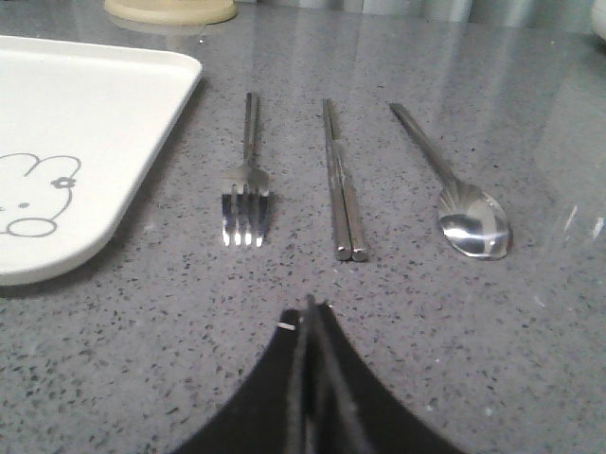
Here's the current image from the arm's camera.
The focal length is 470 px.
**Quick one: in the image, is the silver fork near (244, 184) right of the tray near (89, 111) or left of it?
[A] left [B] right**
[B]

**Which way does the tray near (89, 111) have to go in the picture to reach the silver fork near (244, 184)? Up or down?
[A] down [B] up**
[A]

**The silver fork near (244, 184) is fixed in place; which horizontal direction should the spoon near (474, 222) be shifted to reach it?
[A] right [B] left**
[B]

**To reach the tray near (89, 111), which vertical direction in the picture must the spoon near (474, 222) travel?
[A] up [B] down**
[A]

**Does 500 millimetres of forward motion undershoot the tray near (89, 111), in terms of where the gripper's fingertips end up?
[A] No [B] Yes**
[A]

